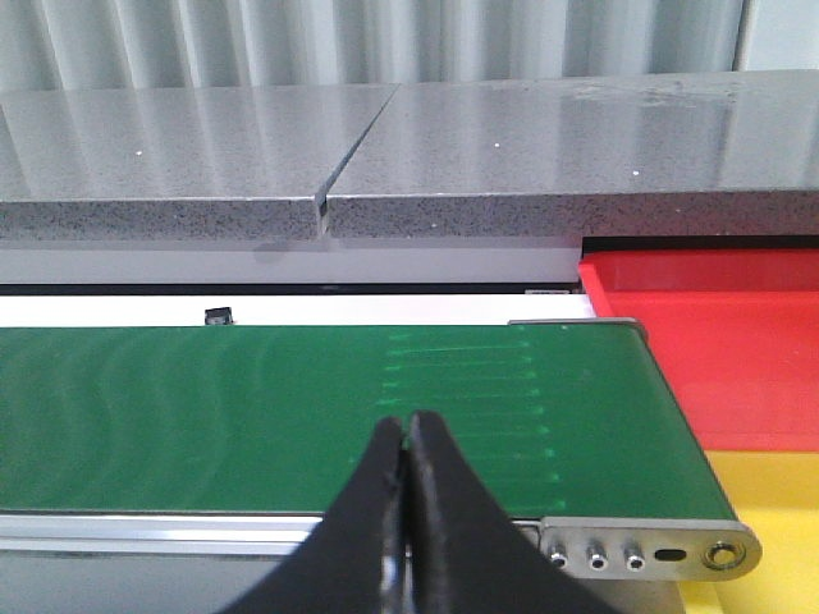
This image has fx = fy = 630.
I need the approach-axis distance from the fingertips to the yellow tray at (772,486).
6.8 in
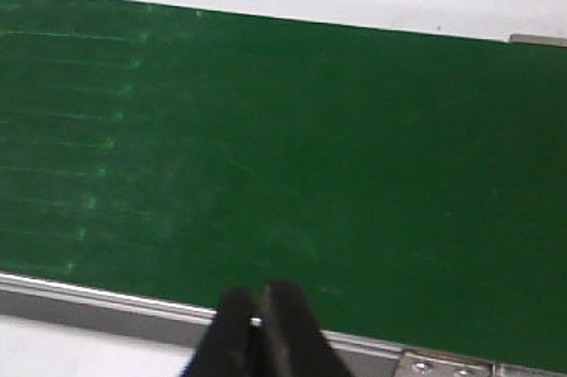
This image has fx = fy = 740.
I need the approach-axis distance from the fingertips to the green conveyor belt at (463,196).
7.3 in
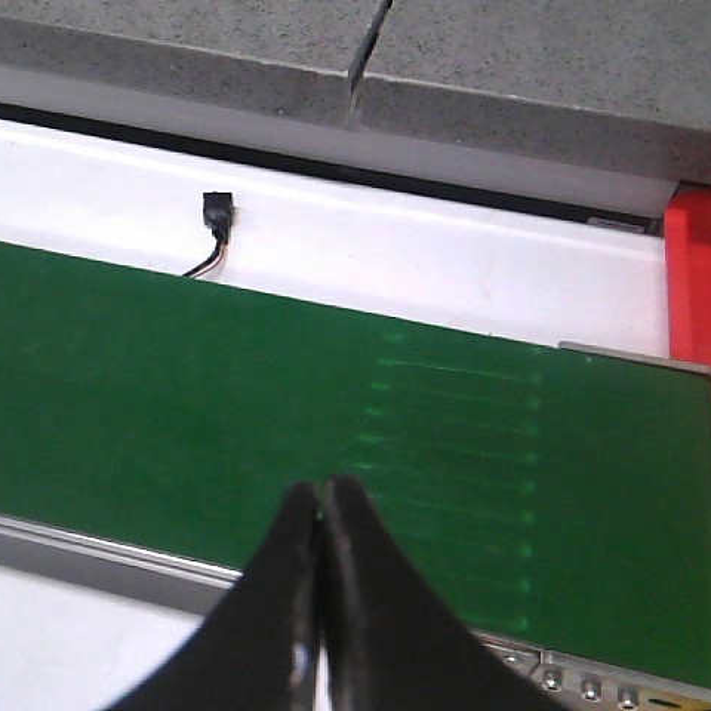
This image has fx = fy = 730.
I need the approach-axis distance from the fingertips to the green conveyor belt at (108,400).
8.4 in
